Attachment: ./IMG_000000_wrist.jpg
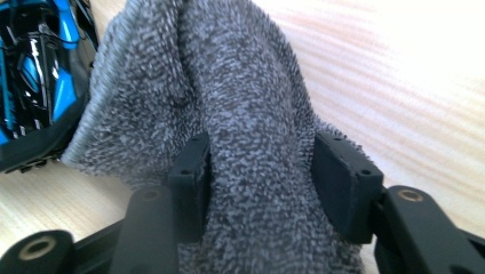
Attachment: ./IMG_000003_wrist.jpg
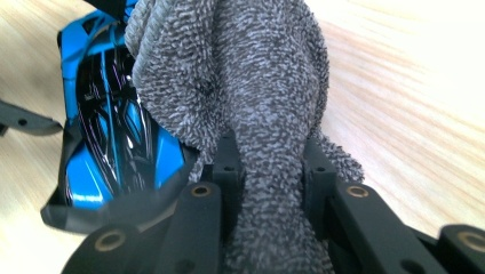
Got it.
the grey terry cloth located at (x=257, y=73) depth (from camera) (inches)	3.1
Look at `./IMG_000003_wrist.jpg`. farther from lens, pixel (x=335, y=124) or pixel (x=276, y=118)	pixel (x=335, y=124)
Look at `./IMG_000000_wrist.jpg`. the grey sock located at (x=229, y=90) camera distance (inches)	3.6
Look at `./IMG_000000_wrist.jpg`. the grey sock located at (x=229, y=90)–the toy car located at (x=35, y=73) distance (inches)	3.8
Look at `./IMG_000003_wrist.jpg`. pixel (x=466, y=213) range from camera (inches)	4.4
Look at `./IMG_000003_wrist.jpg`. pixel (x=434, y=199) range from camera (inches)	4.5
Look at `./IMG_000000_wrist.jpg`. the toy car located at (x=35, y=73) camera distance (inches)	4.6
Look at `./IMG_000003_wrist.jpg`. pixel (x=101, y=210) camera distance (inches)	3.9
